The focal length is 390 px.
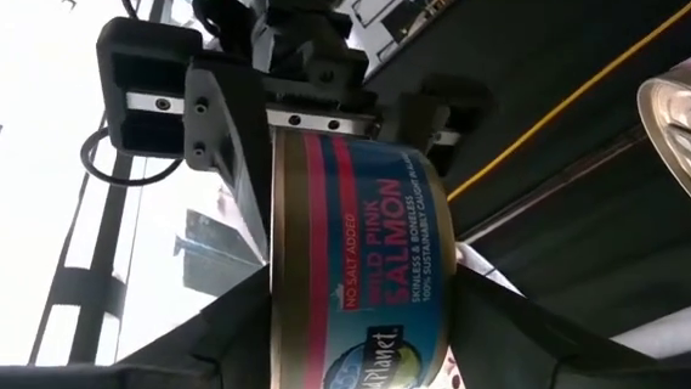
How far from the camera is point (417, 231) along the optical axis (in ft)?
0.311

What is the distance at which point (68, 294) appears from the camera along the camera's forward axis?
1.060 meters

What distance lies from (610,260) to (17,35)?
9.608 ft

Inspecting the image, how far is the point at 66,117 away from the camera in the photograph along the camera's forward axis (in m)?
2.003

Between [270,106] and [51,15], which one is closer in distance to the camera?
[270,106]

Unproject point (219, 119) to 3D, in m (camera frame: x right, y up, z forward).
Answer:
(-0.052, 0.031, 0.161)

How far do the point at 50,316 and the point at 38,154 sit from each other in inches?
43.50

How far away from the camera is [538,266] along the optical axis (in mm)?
1369

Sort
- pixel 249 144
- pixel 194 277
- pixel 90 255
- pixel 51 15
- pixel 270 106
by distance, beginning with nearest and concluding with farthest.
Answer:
pixel 249 144, pixel 270 106, pixel 90 255, pixel 194 277, pixel 51 15

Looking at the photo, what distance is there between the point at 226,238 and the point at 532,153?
1.617m

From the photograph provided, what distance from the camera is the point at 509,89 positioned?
5.594 feet

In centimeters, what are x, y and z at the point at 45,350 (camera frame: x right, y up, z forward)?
(-78.5, -40.8, 98.1)

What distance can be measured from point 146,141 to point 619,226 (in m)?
1.419

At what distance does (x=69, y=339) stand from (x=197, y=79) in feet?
3.863

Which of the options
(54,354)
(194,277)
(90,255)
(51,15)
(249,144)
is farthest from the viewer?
(51,15)

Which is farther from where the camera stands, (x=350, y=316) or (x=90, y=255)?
(x=90, y=255)

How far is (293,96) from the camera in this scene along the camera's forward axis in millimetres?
182

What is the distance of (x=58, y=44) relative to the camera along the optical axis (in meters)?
2.277

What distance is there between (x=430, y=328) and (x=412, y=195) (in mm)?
33

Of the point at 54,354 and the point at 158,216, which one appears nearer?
the point at 54,354

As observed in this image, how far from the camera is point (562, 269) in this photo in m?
1.280

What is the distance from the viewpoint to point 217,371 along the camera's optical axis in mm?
52

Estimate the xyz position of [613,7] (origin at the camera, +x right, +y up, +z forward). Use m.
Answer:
(1.010, 0.702, 1.521)
